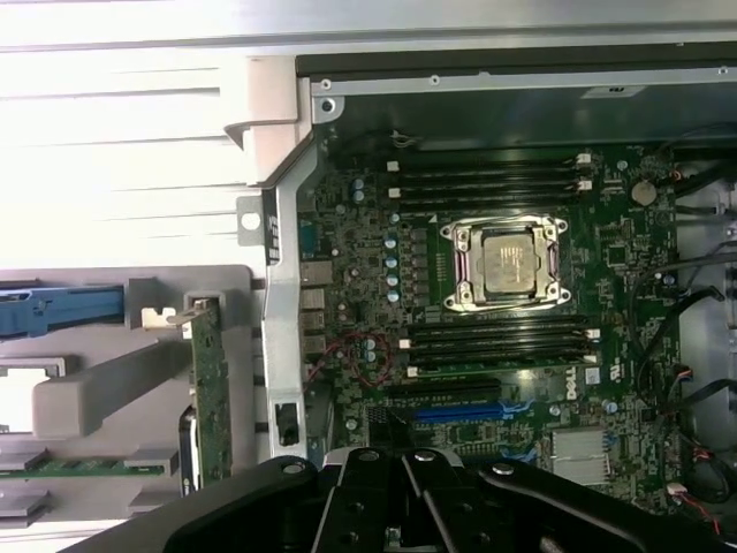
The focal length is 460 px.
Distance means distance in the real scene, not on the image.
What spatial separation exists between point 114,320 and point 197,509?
28.6 cm

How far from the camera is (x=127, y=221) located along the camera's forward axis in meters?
0.373

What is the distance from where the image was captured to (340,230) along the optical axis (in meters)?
0.356

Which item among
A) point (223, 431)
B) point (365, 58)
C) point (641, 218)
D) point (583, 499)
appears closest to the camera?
point (583, 499)

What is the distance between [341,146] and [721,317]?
0.348m

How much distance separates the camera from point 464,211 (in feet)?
1.172

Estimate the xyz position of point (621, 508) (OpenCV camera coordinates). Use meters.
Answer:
(0.048, 0.043, 0.086)

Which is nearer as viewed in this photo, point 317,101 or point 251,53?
point 317,101

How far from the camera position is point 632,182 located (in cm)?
36.0

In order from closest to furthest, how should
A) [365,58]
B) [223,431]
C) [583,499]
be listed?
[583,499]
[365,58]
[223,431]

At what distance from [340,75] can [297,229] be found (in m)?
0.074

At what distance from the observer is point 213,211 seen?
0.374 metres

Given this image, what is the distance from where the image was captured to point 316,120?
0.682ft

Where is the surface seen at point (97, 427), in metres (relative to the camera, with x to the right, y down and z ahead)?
(-0.145, 0.079, 0.241)

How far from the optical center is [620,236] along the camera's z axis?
36.2cm

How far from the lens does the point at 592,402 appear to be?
36.5 centimetres

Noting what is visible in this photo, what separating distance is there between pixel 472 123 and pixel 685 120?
148 mm

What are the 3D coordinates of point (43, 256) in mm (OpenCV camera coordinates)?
(-269, -21, 372)

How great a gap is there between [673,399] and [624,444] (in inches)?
2.12

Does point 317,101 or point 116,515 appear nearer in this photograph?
point 317,101

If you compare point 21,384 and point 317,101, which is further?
point 21,384

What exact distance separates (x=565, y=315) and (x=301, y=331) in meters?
0.237

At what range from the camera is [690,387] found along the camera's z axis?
37.3 cm
